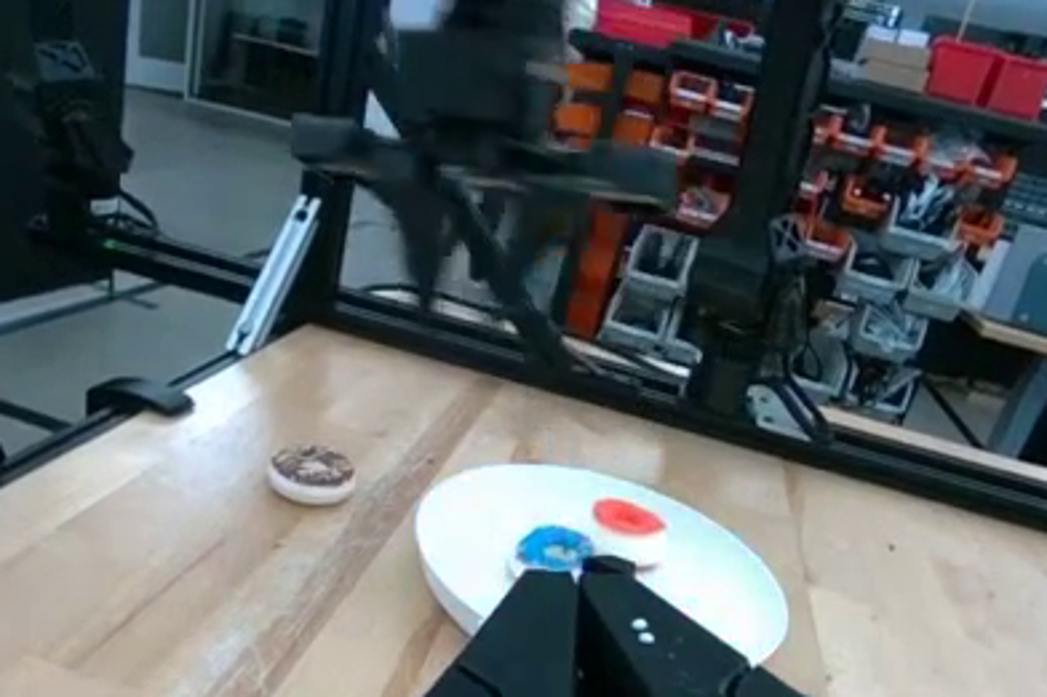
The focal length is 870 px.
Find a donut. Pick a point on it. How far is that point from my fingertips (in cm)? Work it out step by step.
Where the fingertips would meet: at (572, 590), depth: about 10.9 cm
Donut: at (313, 482), depth: about 48.1 cm
Ahead = object depth - fingertip depth = 48.1 - 10.9 = 37.2 cm
Right of the fingertips: about -10.7 cm
Down from the fingertips: about 0.3 cm
Total distance = sqrt(ahead^2 + right^2 + down^2) = sqrt(37.2^2 + (-10.7)^2 + 0.3^2) = 38.7 cm
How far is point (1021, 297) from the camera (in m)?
2.050
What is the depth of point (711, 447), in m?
0.694
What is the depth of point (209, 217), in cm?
309.1
